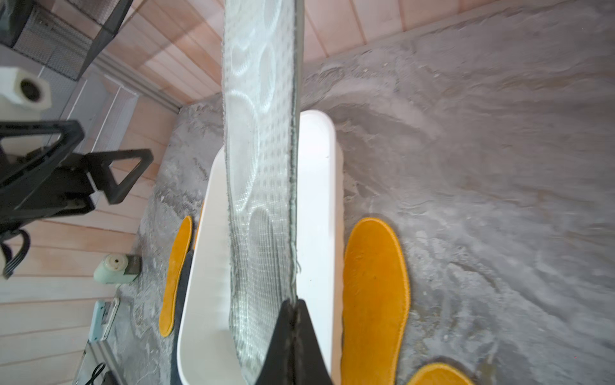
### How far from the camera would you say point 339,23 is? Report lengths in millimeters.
About 377 millimeters from the camera.

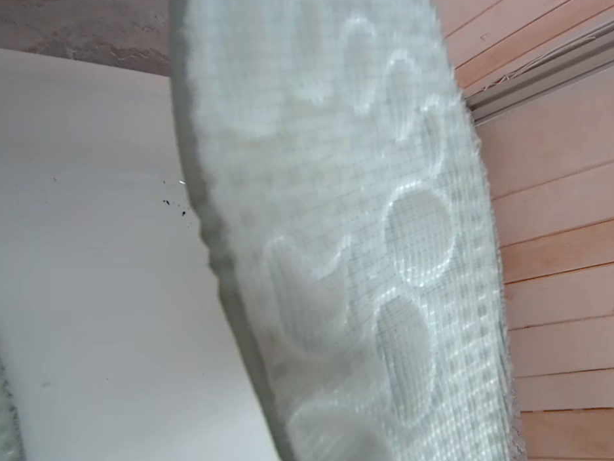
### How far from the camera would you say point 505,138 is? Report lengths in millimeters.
About 613 millimeters from the camera.

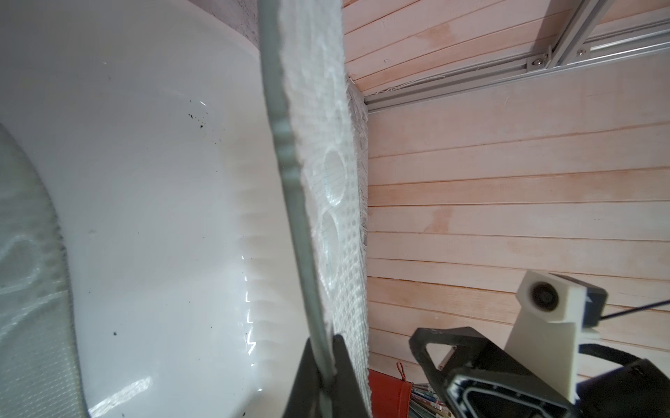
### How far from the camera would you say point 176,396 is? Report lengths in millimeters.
About 177 millimeters from the camera.

